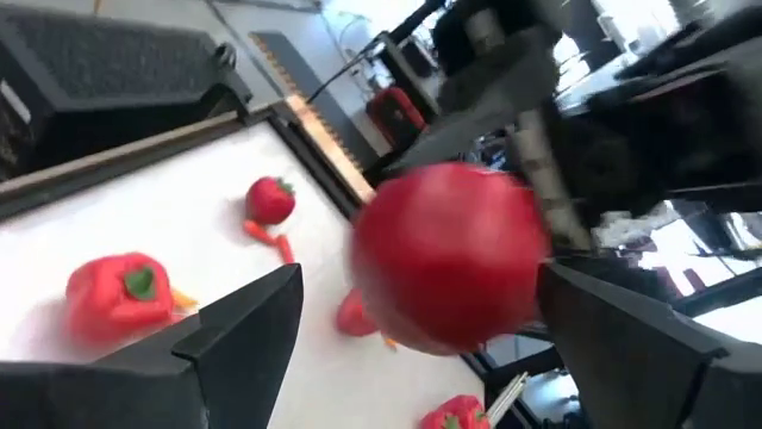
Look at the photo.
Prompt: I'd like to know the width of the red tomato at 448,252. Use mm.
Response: 62 mm

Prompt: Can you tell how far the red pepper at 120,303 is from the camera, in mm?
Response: 297 mm

